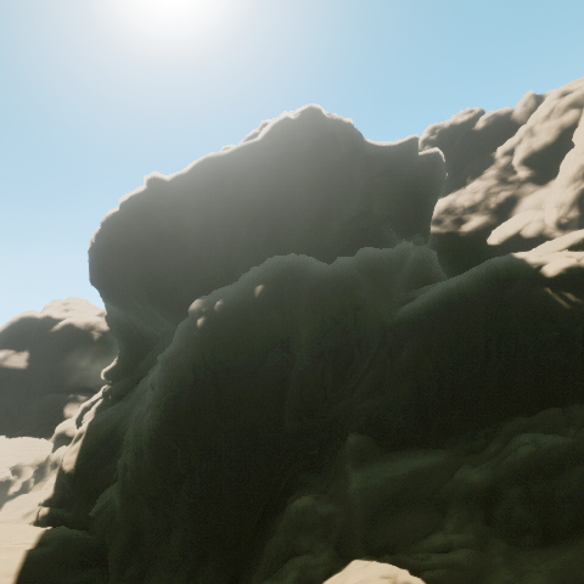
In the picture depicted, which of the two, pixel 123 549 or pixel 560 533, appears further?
pixel 123 549

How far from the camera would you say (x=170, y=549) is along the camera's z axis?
25081 millimetres

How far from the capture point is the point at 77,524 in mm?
40585

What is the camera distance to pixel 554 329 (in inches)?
836

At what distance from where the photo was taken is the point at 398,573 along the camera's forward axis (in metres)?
12.0

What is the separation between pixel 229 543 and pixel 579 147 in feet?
266

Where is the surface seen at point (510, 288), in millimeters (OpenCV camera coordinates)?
(13786, -203, 23291)

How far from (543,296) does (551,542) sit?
13.1 metres

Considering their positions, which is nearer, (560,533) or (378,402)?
(560,533)

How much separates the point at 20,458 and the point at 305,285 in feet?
244

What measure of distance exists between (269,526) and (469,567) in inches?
566

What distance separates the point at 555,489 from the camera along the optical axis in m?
14.7

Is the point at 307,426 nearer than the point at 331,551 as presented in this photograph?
No

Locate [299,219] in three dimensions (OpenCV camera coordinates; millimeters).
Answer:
(1031, -8052, 43498)

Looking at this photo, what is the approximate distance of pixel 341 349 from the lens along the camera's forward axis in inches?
950

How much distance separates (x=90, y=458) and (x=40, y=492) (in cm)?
3989

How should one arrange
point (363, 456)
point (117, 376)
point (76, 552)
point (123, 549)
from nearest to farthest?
point (363, 456)
point (123, 549)
point (76, 552)
point (117, 376)

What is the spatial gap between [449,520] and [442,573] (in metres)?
3.56

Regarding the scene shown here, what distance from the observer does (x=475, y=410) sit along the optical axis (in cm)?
2172

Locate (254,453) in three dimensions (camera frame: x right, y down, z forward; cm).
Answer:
(-229, 1037, 2528)

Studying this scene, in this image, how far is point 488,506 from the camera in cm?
1552

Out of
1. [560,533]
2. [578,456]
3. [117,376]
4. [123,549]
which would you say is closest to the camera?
[560,533]

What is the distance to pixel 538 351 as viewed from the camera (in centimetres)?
2196
